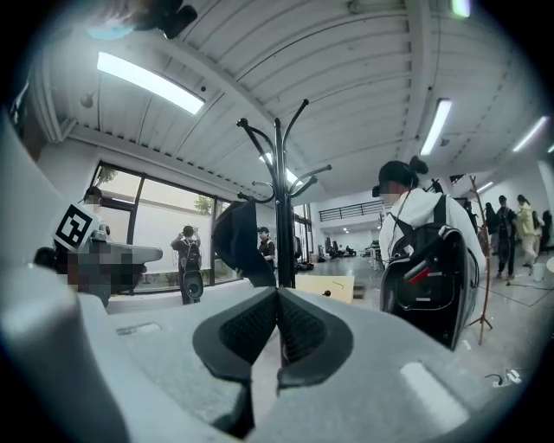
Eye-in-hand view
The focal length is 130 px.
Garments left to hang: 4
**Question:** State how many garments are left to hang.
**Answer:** 4 garments

**Question:** Looking from the camera, how much further away is pixel <229, 155> than the bag at <238, 243> in cm? Tell me briefly.
**Answer:** Around 184 cm, I think.

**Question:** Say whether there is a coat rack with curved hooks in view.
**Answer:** Yes, a coat rack with curved hooks is in view.

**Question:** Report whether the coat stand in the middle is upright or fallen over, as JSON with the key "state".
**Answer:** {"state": "upright"}

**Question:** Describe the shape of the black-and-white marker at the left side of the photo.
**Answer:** The marker is square.

